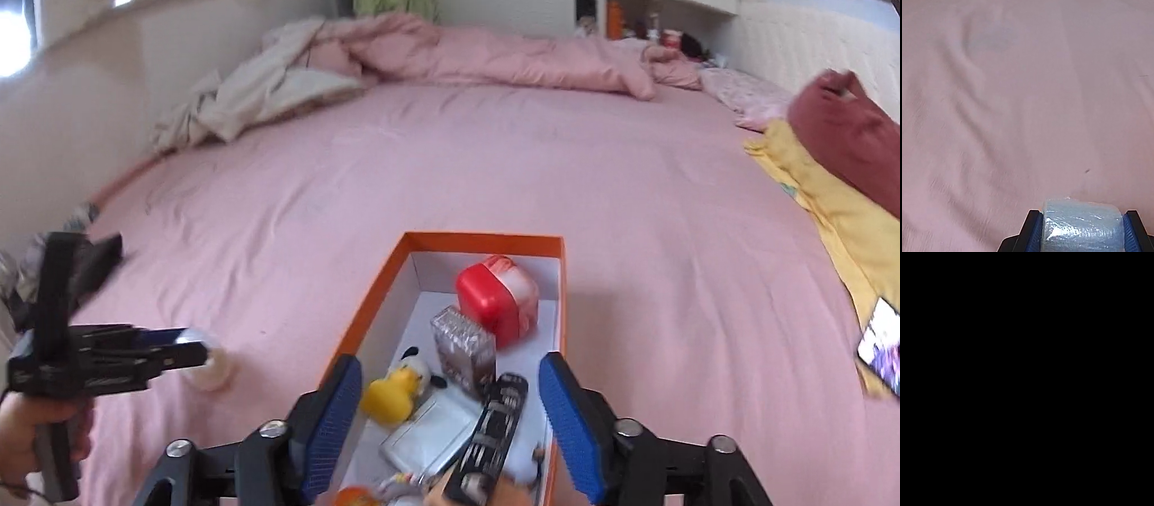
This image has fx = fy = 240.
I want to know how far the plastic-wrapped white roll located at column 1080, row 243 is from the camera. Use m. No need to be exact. about 0.10 metres
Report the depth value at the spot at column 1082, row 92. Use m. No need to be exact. about 0.24 metres
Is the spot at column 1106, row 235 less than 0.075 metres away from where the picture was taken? no
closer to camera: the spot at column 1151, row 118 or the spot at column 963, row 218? the spot at column 963, row 218
